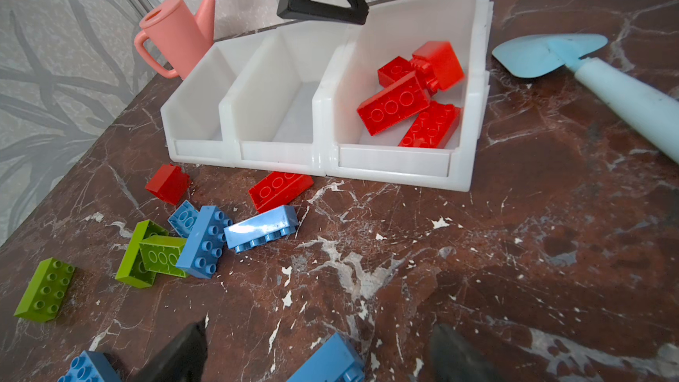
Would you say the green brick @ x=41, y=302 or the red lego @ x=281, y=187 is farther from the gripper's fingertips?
The green brick

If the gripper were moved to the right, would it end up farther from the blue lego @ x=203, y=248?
Yes

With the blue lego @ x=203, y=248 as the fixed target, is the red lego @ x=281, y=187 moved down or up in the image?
Down

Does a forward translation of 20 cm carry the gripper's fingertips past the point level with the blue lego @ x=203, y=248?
Yes

